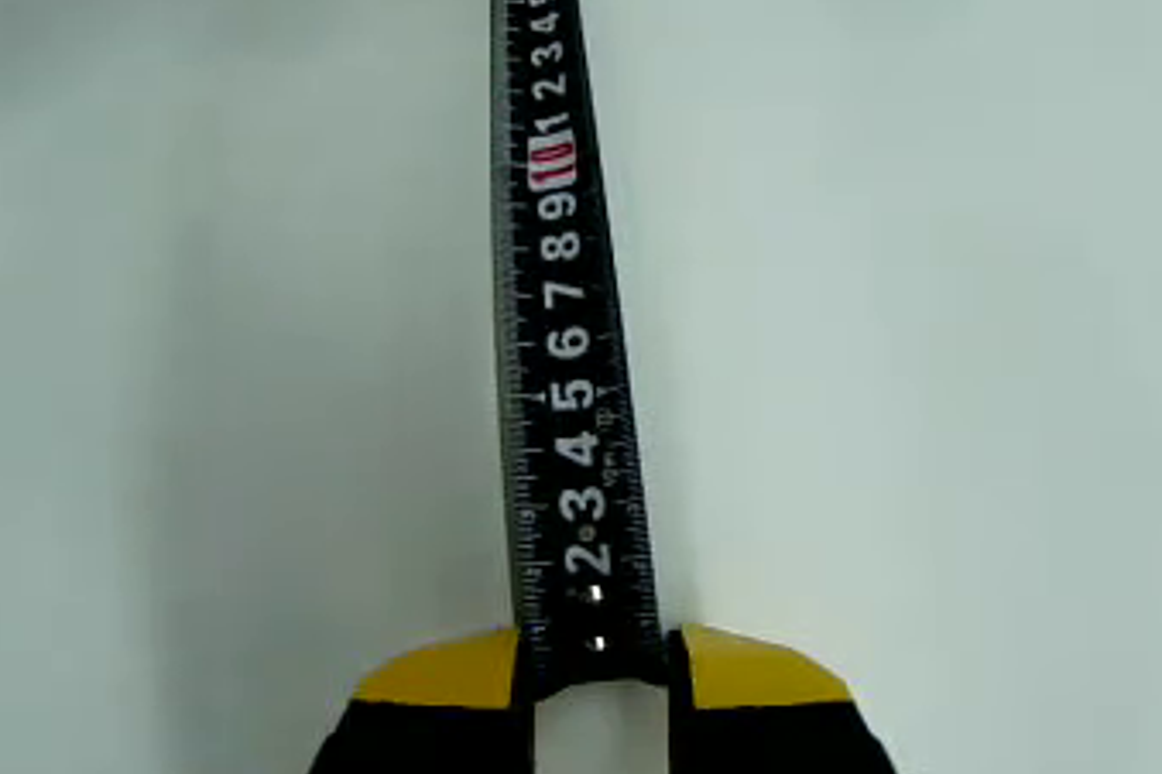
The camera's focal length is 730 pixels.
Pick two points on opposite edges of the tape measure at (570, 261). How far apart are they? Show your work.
Real span ≈ 2.2 cm
Edge pixels: (498, 271), (610, 256)
Apparent span = √((610 - 498)² + (271 - 256)²) = 113 px
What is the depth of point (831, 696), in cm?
8.0
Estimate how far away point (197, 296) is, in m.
0.15
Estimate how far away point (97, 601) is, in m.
0.12
